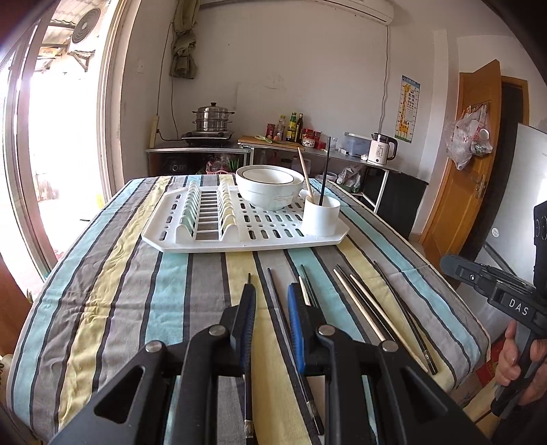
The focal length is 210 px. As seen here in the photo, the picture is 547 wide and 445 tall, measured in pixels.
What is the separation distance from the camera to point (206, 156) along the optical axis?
50.63 inches

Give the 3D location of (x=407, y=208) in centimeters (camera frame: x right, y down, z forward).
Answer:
(126.4, -24.6, 163.1)

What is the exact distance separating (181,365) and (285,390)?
13.0 cm

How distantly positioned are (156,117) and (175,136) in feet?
1.398

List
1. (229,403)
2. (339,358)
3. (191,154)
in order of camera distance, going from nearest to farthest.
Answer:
1. (339,358)
2. (229,403)
3. (191,154)

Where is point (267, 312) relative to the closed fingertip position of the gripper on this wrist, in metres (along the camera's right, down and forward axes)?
(-0.003, 0.052, 0.093)

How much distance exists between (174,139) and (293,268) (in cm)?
158.1

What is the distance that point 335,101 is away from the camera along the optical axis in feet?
4.448

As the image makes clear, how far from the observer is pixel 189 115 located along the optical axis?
4.471 ft

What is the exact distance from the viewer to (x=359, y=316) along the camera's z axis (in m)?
0.228

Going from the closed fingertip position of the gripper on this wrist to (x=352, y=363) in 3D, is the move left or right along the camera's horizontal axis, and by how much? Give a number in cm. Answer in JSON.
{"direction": "right", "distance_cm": 2.8}

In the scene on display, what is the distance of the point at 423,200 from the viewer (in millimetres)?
1585

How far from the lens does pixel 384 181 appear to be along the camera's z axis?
4.219 feet

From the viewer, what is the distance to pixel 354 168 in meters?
1.421

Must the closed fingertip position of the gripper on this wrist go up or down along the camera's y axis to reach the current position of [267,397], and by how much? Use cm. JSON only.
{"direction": "down", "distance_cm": 10.2}

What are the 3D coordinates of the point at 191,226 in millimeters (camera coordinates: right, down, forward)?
(-128, -13, 325)

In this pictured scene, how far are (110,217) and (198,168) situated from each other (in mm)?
1053

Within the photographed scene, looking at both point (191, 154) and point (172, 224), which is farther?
point (191, 154)

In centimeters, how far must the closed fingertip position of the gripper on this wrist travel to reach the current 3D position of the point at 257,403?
10.5

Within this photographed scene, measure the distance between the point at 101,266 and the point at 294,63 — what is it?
1728mm

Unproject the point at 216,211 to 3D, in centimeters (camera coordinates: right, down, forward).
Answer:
(-10.6, -4.7, 40.7)

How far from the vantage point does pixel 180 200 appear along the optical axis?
43.4cm

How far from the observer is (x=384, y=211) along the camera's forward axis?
164.5 centimetres

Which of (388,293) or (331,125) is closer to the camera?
(388,293)

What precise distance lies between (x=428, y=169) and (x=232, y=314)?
2147mm

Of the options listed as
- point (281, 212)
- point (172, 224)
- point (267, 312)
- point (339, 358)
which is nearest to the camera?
point (339, 358)

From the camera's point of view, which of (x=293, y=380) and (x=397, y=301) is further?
(x=397, y=301)
